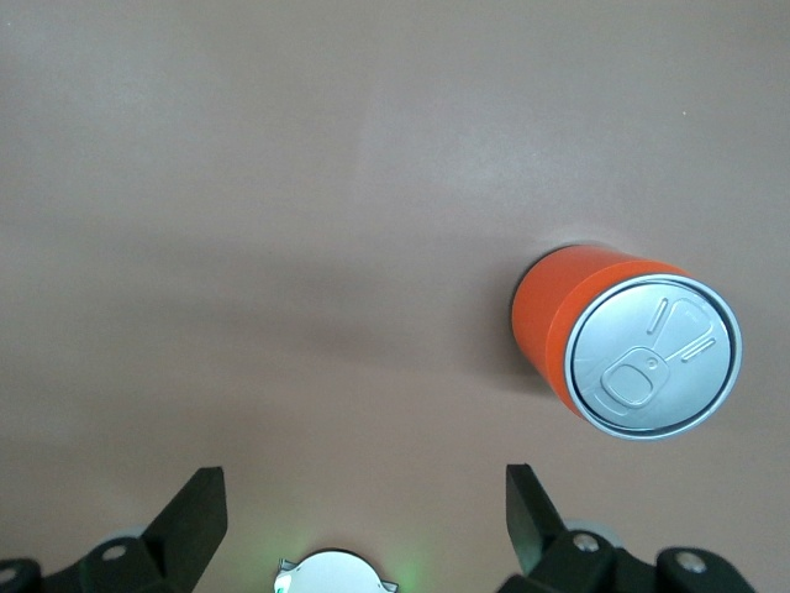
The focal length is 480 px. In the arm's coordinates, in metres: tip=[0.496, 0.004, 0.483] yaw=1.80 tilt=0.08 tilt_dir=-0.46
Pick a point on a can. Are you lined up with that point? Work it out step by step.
Can: pixel (630, 352)
Spot straight below the gripper: (405, 276)
Offset right in the picture ≈ 0.219 m
Offset up in the picture ≈ -0.046 m
Picture right, in the arm's axes = (cos(yaw), sin(yaw)) = (cos(1.80), sin(1.80)) = (-0.227, 0.974)
Picture up, in the arm's axes = (-sin(yaw), cos(yaw)) = (-0.974, -0.227)
Move = offset right × picture right + offset up × picture up = 0.219 × (-0.227, 0.974) + (-0.046) × (-0.974, -0.227) = (-0.005, 0.224) m
Goal = tip + move = (0.496, 0.004) + (-0.005, 0.224) = (0.491, 0.228) m
Length of the move = √((-0.005)² + 0.224²) = 0.224 m
Lined up (within 0.02 m)? 0.224 ≥ 0.02, so no
